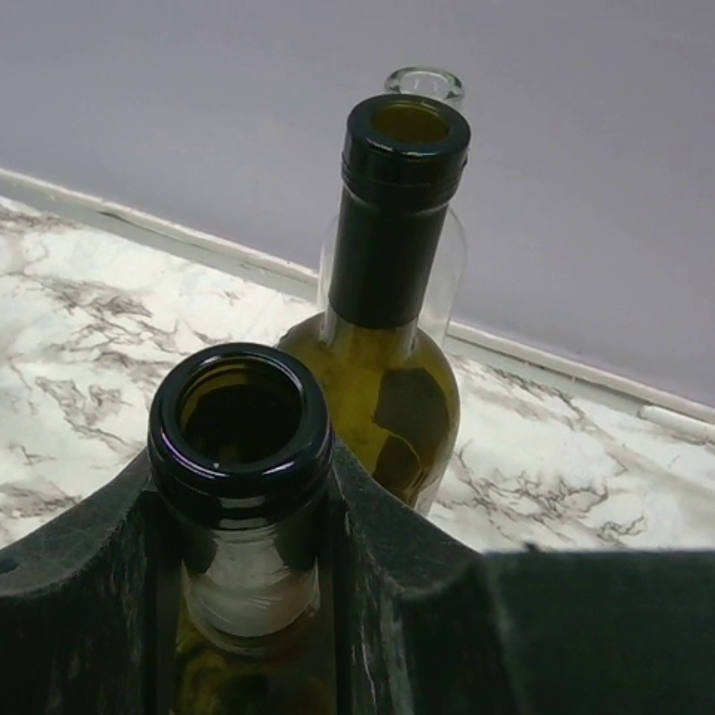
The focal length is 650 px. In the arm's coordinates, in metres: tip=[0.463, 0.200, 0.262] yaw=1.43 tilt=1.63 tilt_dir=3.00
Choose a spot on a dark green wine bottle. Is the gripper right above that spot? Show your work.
Dark green wine bottle: at (240, 425)
Spot straight below the gripper: below the image
Gap right in the image ≈ -0.002 m
Gap up in the image ≈ -0.017 m (measured parallel to the ground, though from here the point appears above the landing spot)
Image right, in the arm's axes = (cos(yaw), sin(yaw)) = (cos(1.43), sin(1.43)) = (0.140, 0.990)
Image up, in the arm's axes = (-sin(yaw), cos(yaw)) = (-0.990, 0.140)
Move = gap right × image right + gap up × image up = -0.002 × (0.140, 0.990) + (-0.017) × (-0.990, 0.140) = (0.017, -0.004) m
Target = tip + move = (0.463, 0.200) + (0.017, -0.004) = (0.480, 0.196) m
Length of the move = √(0.017² + (-0.004)²) = 0.017 m
Lined up (within 0.02 m)? 0.017 < 0.02, so yes
